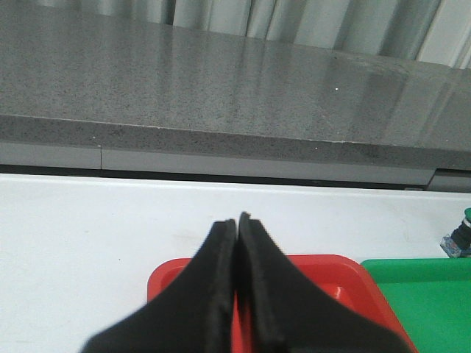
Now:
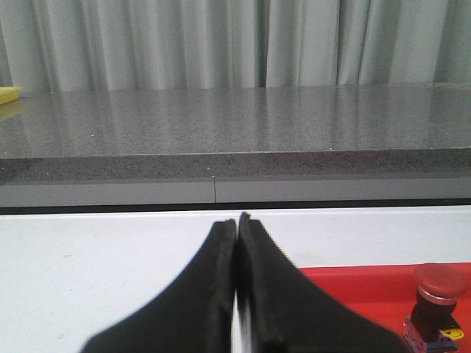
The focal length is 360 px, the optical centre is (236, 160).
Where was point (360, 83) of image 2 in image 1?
[269, 39]
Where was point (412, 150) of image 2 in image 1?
[294, 140]
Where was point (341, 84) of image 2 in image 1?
[250, 36]
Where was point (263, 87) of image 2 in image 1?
[170, 24]
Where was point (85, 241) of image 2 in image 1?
out of view
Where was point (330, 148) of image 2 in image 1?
[223, 130]
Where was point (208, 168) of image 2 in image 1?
[94, 136]
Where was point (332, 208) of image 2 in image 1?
[218, 182]
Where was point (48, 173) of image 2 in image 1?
out of view
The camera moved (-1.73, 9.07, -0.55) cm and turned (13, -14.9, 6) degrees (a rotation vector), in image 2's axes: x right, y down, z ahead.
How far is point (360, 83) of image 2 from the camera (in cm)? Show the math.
In image 1: (269, 39)
Lens distortion: small
Corrected for the turn = (269, 39) rotated by (-13, 14.9, -6) degrees = (355, 113)
Disparity in y = 113 - 83 = 30 px
Pixels from centre = 113 - 160 = -47 px
Depth = (focal length * move down - pixels from centre * move ahead) / disparity = (360 * 9.07 - (-47) * (-0.55)) / 30 = (3265.2 - 25.85) / 30 = 3239.35 / 30 = 108.0 cm
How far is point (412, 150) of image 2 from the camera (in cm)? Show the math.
In image 1: (294, 140)
Lens distortion: small
Corrected for the turn = (294, 140) rotated by (-13, 14.9, -6) degrees = (400, 213)
Disparity in y = 213 - 150 = 63 px
Pixels from centre = 213 - 160 = 53 px
Depth = (focal length * move down - pixels from centre * move ahead) / disparity = (360 * 9.07 - 53 * (-0.55)) / 63 = (3265.2 - (-29.15)) / 63 = 3294.35 / 63 = 52.3 cm
